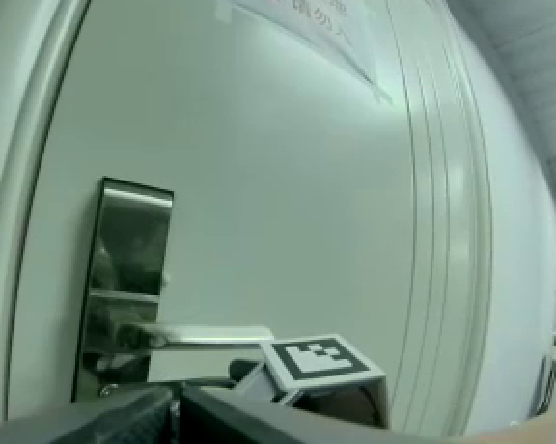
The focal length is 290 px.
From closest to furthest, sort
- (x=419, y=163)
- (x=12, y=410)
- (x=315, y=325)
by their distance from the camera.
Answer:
(x=12, y=410) < (x=315, y=325) < (x=419, y=163)

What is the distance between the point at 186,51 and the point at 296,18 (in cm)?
22.0

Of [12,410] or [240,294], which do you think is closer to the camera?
[12,410]

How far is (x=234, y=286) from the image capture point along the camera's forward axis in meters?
0.302

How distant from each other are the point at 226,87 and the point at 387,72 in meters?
0.395

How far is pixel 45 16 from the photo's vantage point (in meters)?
0.200

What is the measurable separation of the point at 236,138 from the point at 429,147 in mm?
494

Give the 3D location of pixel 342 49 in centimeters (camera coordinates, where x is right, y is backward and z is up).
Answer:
(12.3, -48.5, 29.0)

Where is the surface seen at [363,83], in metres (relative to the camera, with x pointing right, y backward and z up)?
(0.156, -0.506, 0.234)

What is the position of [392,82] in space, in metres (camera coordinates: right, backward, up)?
(0.238, -0.579, 0.273)

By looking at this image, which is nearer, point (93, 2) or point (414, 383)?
point (93, 2)

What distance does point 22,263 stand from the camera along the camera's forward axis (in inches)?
6.88

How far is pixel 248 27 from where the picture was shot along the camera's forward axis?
0.362 m

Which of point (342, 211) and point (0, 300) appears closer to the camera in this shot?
point (0, 300)

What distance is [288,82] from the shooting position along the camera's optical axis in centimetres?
38.9

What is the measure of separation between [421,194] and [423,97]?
0.250 metres

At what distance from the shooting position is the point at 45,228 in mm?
190

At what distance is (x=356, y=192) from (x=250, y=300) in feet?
0.768

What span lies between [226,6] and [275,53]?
89mm

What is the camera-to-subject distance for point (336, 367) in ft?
0.575

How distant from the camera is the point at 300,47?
41.8cm

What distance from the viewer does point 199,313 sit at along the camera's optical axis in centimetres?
27.4

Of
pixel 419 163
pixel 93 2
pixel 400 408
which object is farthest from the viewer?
pixel 419 163
